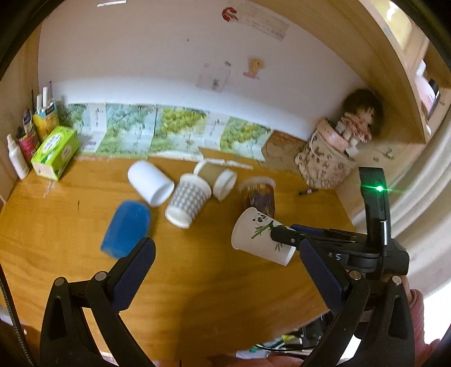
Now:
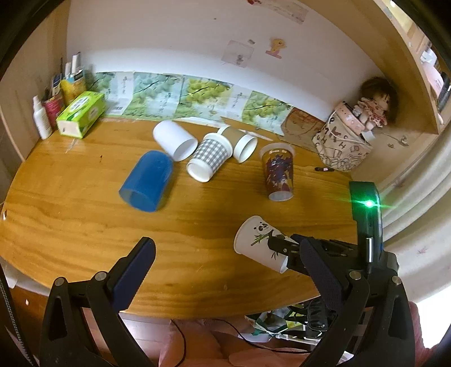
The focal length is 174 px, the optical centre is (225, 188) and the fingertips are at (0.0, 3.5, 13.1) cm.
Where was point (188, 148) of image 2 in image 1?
[165, 192]
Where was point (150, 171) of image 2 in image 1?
[129, 222]
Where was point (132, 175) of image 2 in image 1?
[112, 226]
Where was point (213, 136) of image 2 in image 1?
[190, 179]
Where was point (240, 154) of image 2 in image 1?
[219, 193]
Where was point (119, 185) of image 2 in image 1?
[101, 236]
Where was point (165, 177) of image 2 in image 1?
[144, 227]
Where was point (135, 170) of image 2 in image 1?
[115, 220]
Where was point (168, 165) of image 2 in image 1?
[146, 214]
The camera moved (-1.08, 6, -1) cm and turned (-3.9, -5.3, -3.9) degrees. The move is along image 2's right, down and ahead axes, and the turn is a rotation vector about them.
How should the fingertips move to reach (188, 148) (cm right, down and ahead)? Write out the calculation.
Match in image 1: (165, 192)
Lens distortion: small
Without the rotation = (165, 192) rotated by (3.9, 5.3, 3.9) degrees = (183, 177)
Shift in y = 177 - 148 = 29 px
Pixels from centre = 177 - 188 = -11 px
Depth = (focal length * move down - pixels from centre * move ahead) / shift = (174 * 6 - (-11) * (-1)) / 29 = (1044 - 11) / 29 = 1033 / 29 = 35.6 cm
Right of the camera ~ -7.9 cm
Down from the camera ~ -8.4 cm
From the fingertips = (right, down, depth) - fingertips = (-7.9, -8.4, 35.6) - (0.0, 3.5, 13.1) = (-7.9, -11.9, 22.5) cm
Would closing now pinch that exact spot? no
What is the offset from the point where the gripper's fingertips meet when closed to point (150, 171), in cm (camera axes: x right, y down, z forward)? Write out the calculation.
Match in image 1: (129, 222)
Lens distortion: too large to triangulate
Depth by eye ~ 26.2 cm
Right of the camera ~ -12.2 cm
Down from the camera ~ -2.8 cm
From the fingertips = (right, down, depth) - fingertips = (-12.2, -2.8, 26.2) - (0.0, 3.5, 13.1) = (-12.2, -6.3, 13.1) cm
Would closing now pinch that exact spot? no
